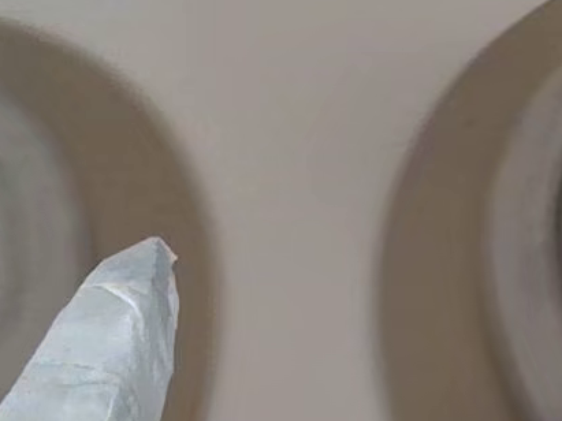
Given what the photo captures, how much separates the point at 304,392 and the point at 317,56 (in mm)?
141

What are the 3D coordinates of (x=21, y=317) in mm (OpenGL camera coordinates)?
(-70, -29, -241)

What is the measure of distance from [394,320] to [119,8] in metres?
0.188

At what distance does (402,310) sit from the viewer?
0.716ft

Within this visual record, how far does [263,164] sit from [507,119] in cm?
7.6

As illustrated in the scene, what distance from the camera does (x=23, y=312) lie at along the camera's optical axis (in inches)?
9.56

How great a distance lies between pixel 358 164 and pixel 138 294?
16.6 cm

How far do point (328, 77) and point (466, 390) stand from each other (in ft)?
0.451

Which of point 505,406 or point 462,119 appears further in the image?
point 462,119

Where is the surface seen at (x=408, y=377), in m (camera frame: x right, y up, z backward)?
(0.030, -0.040, -0.204)

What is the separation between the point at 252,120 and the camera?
0.954 ft

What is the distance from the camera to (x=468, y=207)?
9.54 inches

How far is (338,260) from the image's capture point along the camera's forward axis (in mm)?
238

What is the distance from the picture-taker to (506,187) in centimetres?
24.6

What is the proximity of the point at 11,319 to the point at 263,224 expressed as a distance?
0.240 ft

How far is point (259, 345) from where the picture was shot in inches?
8.74

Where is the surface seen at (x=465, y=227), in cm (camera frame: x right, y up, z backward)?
(5.0, -0.5, -23.6)

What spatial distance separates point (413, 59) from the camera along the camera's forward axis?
30.3 cm

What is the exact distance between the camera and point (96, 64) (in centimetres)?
32.4

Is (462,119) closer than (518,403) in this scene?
No
